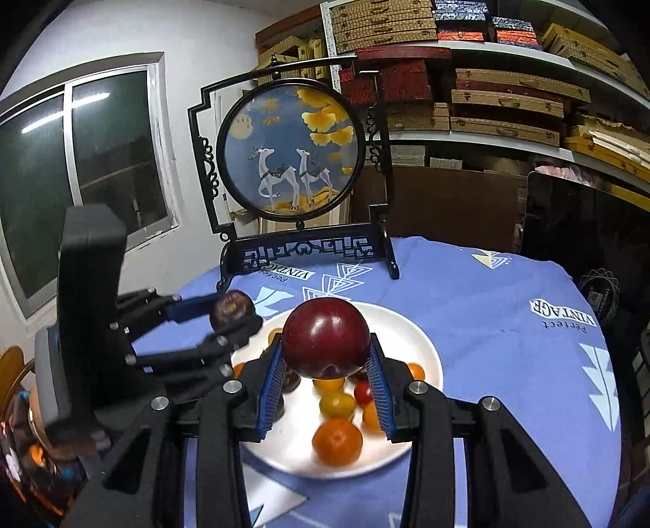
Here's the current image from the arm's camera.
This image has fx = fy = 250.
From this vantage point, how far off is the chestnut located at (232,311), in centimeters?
The camera sees the chestnut located at (232,311) at a depth of 18.5 cm.
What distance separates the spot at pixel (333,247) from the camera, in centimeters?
Seen from the camera, the spot at pixel (333,247) lies at a depth of 54.5 cm.
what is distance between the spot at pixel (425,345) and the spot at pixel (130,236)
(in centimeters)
The segment joining the spot at pixel (425,345) and the spot at pixel (130,236) has a length of 145.1 cm.
